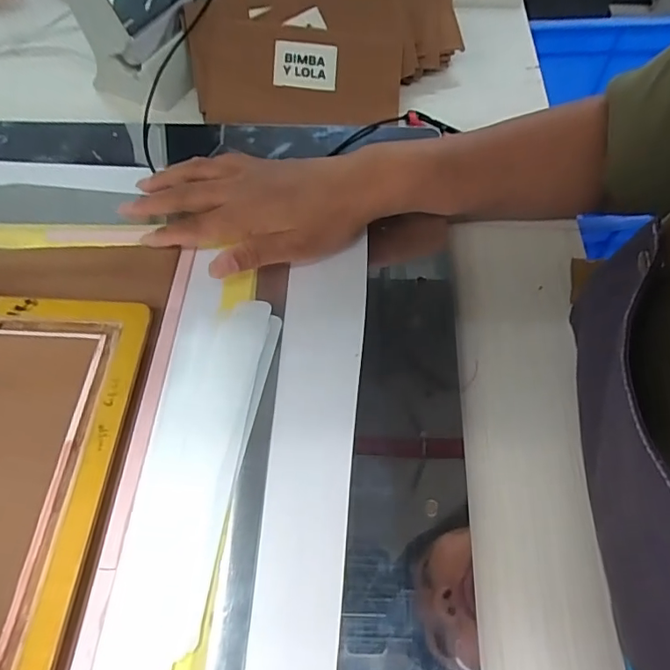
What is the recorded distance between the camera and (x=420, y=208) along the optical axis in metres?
0.38

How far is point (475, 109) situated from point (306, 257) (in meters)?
0.28

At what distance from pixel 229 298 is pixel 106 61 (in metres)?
0.30

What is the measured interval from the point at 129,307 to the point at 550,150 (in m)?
0.32

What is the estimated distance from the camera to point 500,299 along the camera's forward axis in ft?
1.48

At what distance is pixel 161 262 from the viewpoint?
389 mm

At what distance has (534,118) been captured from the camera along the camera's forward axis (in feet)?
1.27

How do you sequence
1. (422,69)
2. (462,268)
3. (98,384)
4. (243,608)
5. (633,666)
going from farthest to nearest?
(422,69)
(462,268)
(98,384)
(243,608)
(633,666)

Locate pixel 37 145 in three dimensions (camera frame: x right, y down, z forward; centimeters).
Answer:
(-25.7, -16.5, 46.5)

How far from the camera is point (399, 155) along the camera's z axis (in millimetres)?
372

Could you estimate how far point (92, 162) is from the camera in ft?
1.49

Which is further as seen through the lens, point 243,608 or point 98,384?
point 98,384

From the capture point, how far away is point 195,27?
49.0 cm

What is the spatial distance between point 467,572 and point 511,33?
23.07 inches

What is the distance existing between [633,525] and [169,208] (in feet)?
1.12

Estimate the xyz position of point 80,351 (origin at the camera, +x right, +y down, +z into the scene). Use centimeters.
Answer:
(-16.4, 1.0, 35.0)

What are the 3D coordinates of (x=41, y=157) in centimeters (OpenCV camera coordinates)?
(-24.8, -15.1, 45.6)

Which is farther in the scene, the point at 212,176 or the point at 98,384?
the point at 212,176

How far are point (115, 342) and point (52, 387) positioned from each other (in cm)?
4.7

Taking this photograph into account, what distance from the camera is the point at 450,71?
0.53m

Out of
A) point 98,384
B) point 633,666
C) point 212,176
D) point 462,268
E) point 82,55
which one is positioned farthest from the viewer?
point 82,55

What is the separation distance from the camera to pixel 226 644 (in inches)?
10.78

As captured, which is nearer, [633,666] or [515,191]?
[633,666]
